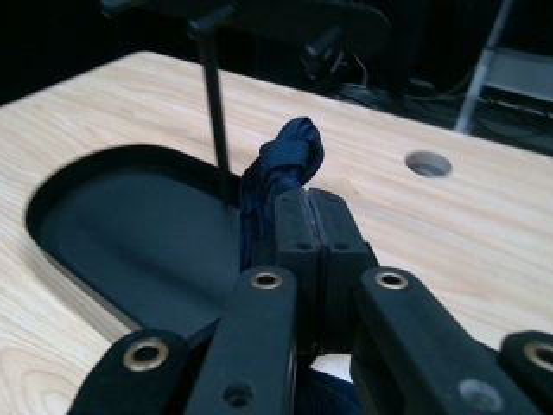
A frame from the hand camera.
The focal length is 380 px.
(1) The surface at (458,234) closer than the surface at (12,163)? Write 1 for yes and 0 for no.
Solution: 1
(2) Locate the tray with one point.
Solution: (125,234)
